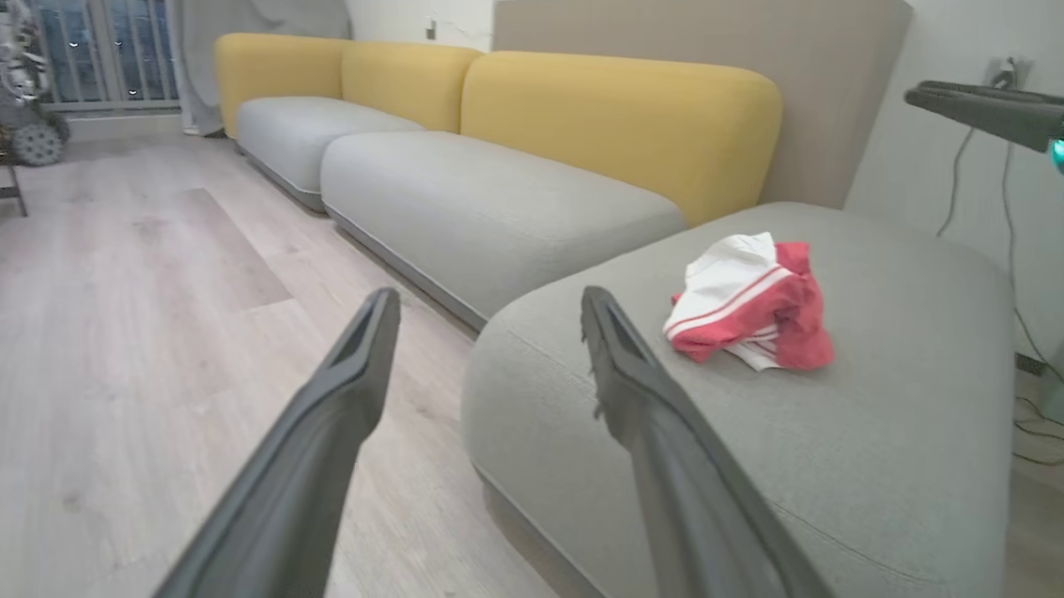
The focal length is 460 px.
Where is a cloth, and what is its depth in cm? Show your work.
Location: (749, 303)
Edge pixels: (747, 236), (749, 365)
Span in pixels = sqrt((749 - 747)**2 + (365 - 236)**2) = 129 px
Actual span ~ 14.3 cm
Depth = focal length * actual span / span in pixels = 460 * 14.3 / 129 = 51.0 cm
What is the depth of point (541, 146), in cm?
159.4
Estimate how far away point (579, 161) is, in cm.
147.7
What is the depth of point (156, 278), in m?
1.268
